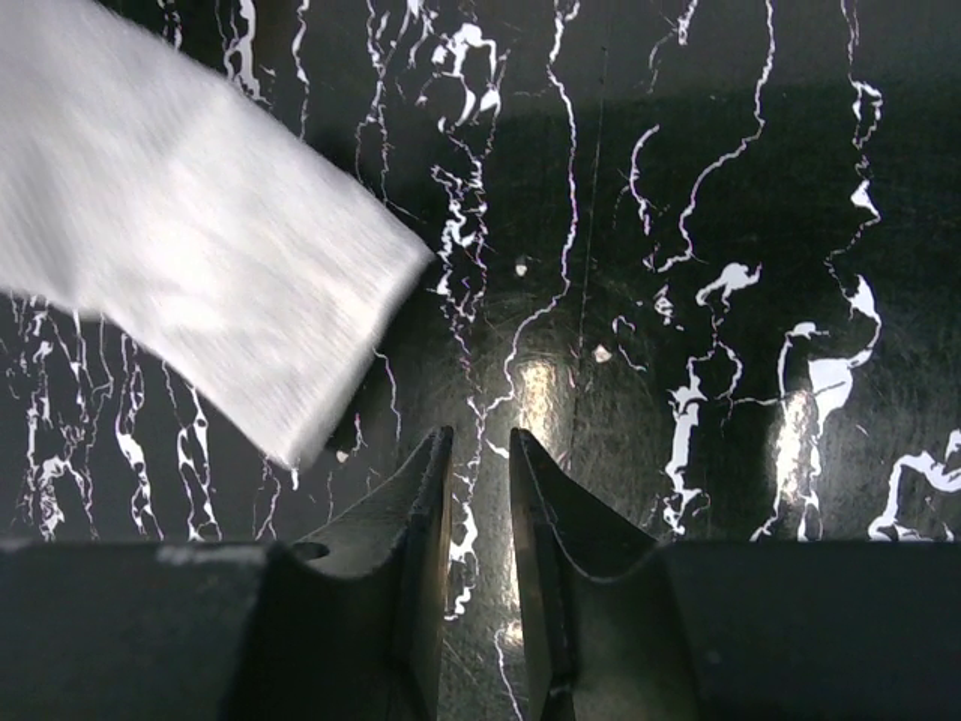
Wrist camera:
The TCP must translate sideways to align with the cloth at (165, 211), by 0.145 metres to the left.
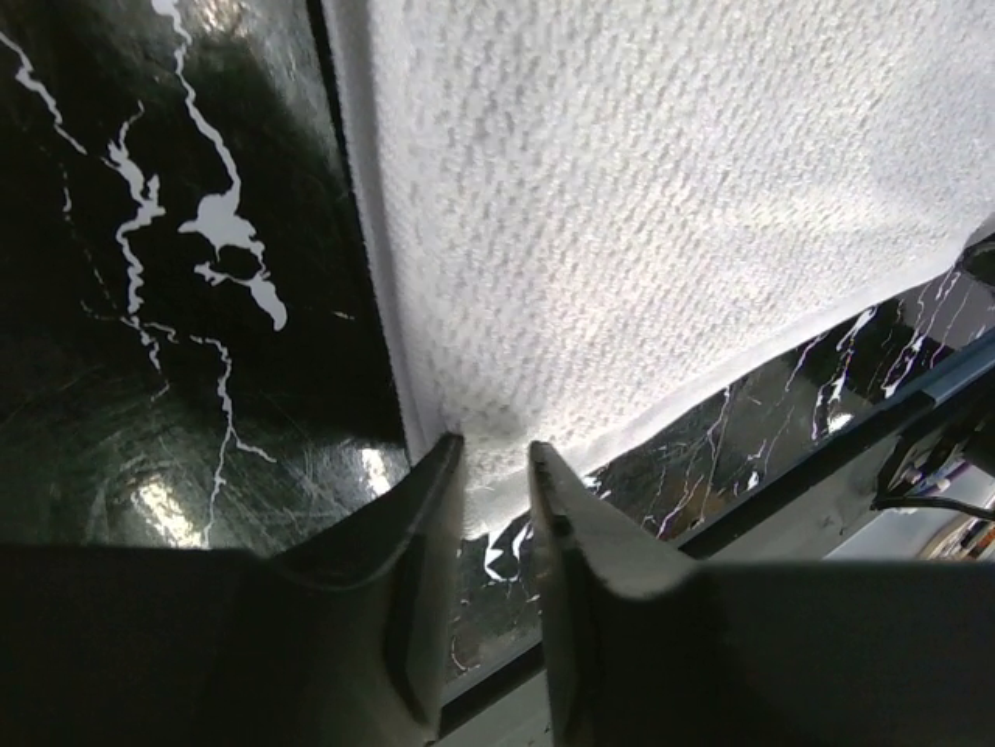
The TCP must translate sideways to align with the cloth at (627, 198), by 0.029 metres to the right.
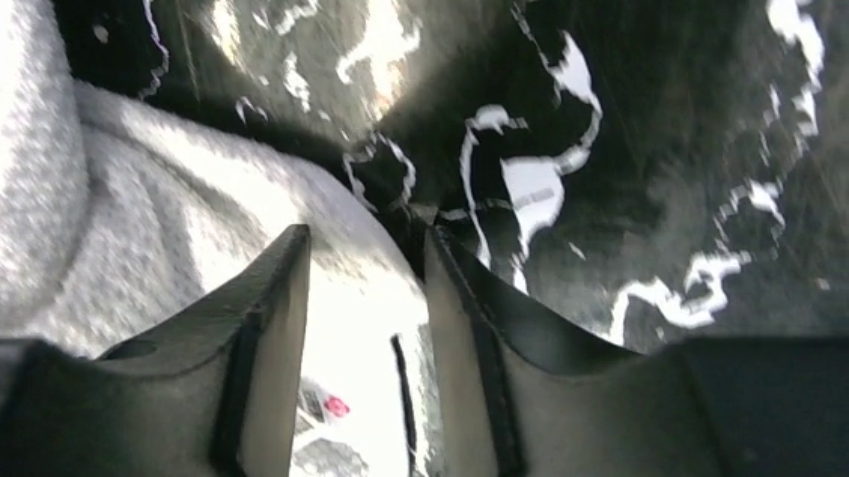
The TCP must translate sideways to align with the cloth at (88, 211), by 0.069 metres to the left.
